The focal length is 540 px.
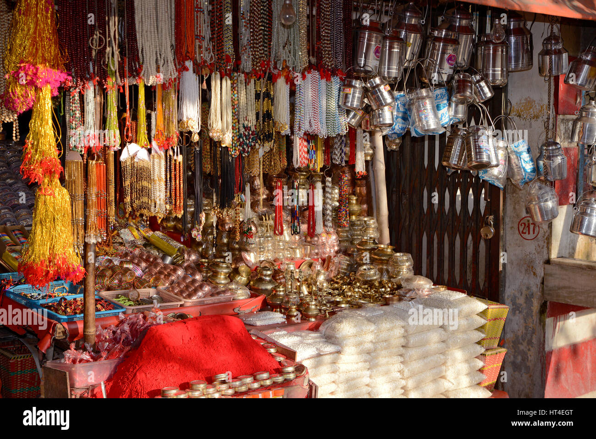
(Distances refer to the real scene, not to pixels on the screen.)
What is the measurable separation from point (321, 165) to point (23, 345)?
2.70m

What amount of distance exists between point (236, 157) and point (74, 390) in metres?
2.32

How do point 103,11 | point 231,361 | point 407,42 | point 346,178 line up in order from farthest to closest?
point 346,178
point 407,42
point 103,11
point 231,361

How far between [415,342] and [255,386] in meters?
1.54

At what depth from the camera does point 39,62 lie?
2.54 m

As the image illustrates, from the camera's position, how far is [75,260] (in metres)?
2.68

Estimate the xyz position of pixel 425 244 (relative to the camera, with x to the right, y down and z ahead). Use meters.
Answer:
(1.23, 0.24, 5.27)

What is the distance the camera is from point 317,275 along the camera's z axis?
181 inches

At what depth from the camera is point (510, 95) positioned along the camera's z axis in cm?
462

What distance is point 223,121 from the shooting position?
386cm

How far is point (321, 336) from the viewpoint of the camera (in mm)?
3496

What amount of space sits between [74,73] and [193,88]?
804 millimetres

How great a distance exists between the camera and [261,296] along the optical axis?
4.28m

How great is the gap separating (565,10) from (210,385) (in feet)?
10.6

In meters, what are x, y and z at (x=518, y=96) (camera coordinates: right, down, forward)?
(1.85, -1.03, 4.56)

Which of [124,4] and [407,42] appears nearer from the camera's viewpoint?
[124,4]

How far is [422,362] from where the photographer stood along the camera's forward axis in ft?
12.3

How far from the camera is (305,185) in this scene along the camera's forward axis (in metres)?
5.27

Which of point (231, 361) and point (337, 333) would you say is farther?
point (337, 333)

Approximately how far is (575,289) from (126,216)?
12.6ft

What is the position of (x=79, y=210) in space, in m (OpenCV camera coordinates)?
(-1.11, -0.04, 2.77)

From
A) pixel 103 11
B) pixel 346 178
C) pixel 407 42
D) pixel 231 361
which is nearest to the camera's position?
pixel 231 361

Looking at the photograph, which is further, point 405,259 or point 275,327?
point 405,259
